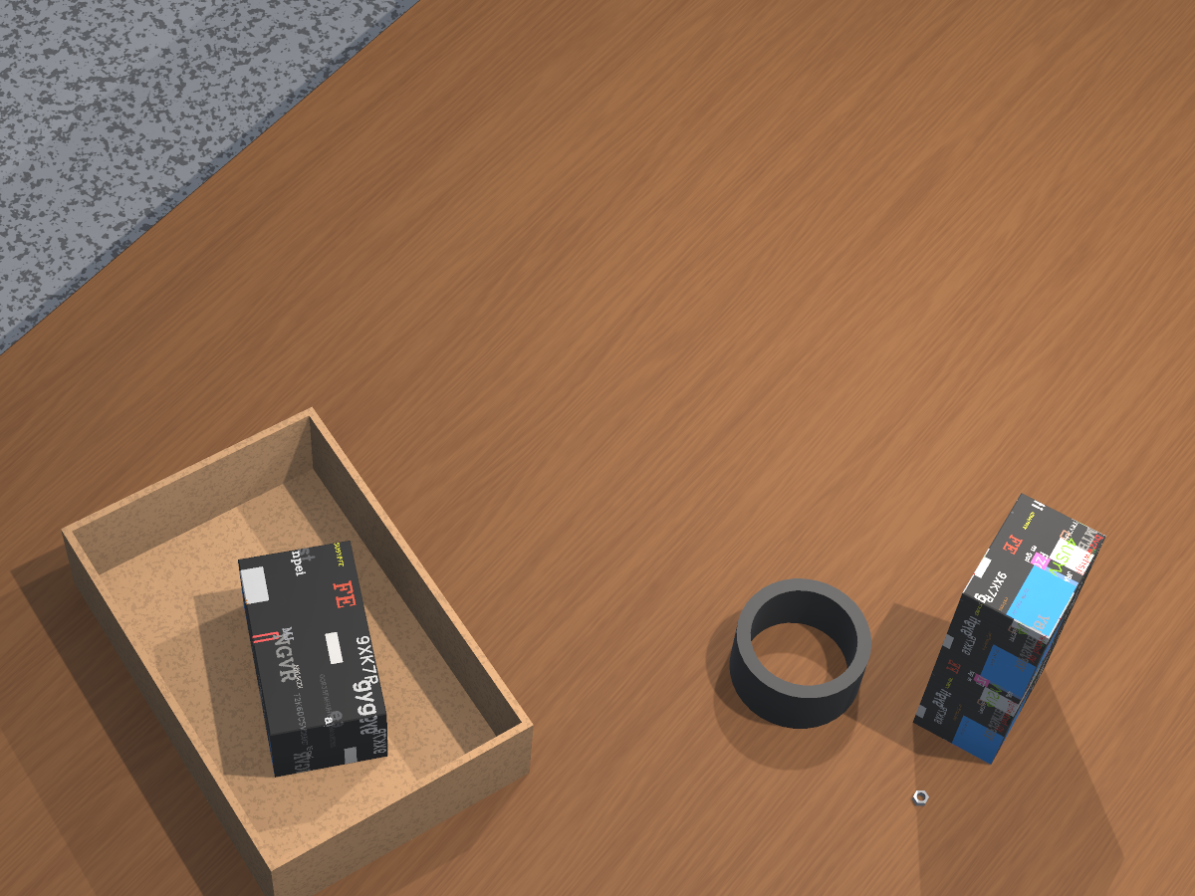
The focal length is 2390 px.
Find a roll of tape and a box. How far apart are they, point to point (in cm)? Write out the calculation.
Roll of tape: at (818, 614), depth ~ 173.1 cm
Box: at (314, 658), depth ~ 163.1 cm
Gap across the image ~ 35.3 cm
Depth gap = 173.1 - 163.1 = 10.0 cm
Distance = sqrt(gap across the image**2 + depth gap**2) = sqrt(35.3**2 + 10.0**2) = 36.7 cm
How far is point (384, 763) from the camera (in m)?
1.665
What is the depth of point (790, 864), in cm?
164.5
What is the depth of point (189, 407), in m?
1.818
